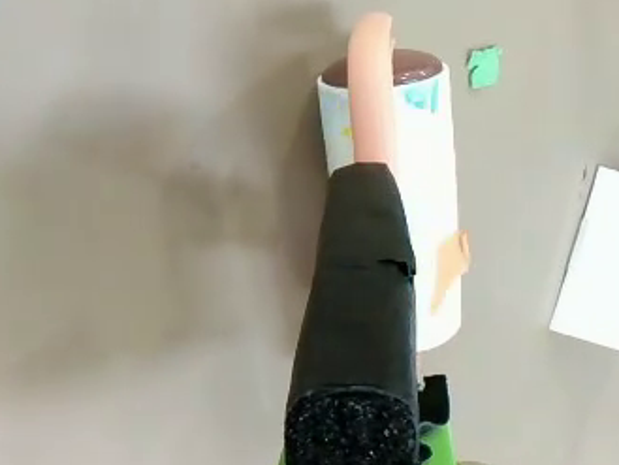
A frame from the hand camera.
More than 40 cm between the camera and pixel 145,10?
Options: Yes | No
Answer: No
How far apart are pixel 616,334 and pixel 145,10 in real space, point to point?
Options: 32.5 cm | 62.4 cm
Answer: 32.5 cm
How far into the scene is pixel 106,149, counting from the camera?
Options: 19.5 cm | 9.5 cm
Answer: 19.5 cm
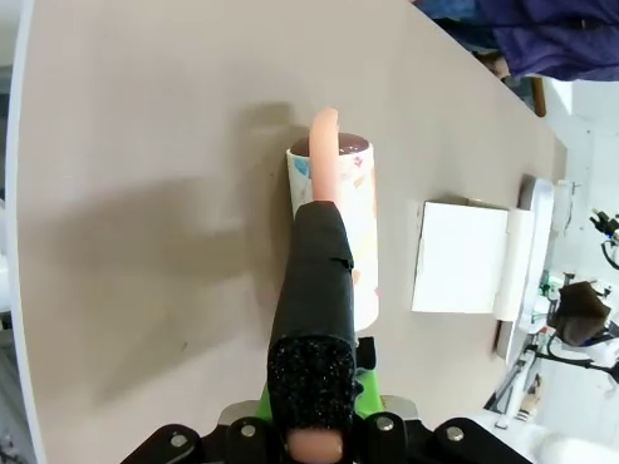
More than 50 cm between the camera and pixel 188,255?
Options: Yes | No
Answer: No
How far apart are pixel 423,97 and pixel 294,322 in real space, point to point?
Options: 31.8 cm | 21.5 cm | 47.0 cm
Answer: 31.8 cm
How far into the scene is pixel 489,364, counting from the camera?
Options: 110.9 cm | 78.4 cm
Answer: 78.4 cm
